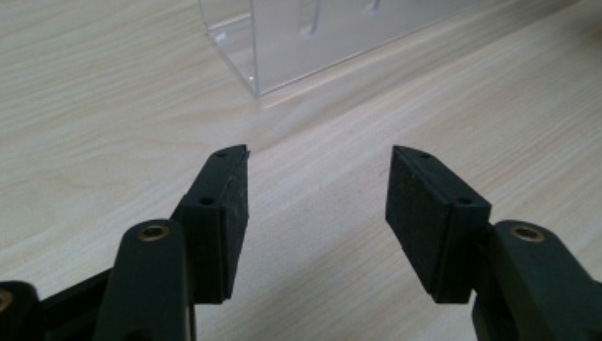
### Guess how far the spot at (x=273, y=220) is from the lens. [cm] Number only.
15.1

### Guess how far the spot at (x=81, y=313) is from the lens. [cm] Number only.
6.6

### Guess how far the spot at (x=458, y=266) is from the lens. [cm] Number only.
8.0

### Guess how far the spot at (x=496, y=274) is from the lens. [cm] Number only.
7.0

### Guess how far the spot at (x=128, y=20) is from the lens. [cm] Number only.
21.5

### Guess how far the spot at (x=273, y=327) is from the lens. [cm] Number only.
12.8

